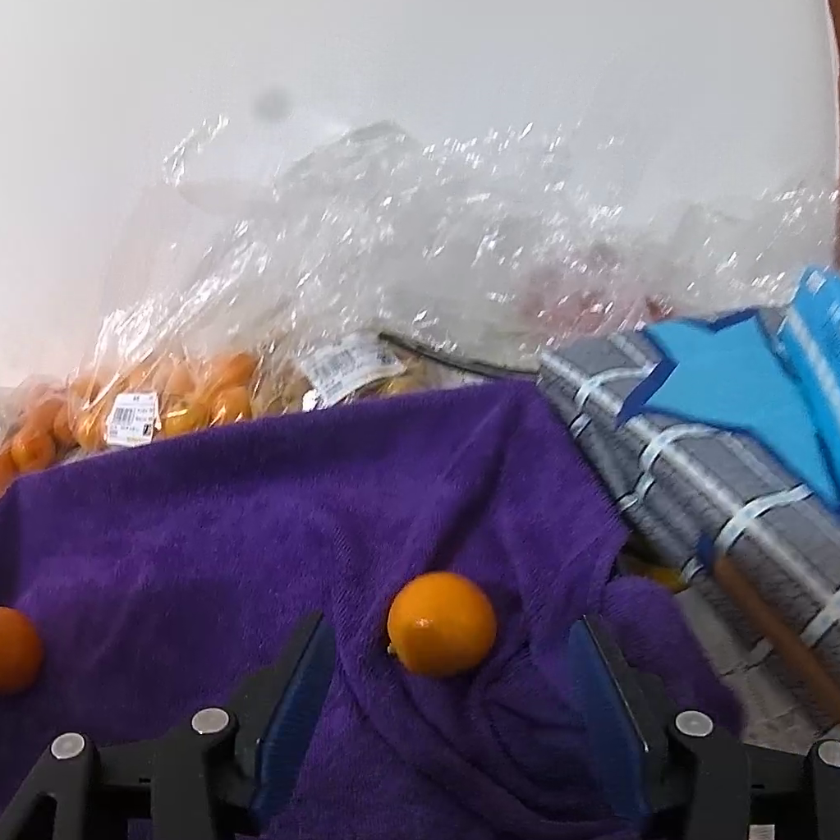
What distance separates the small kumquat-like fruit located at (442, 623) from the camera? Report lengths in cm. 15.2 cm
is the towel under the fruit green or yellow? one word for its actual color Purple
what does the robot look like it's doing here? It looks like the gripper is lining up to pick up a piece of fruit from a cloth.
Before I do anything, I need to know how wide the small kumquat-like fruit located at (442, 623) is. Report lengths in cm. 3.5 cm
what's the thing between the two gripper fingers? It's a round orange citrus fruit.
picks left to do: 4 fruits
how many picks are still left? There are 4 fruits left to pick.
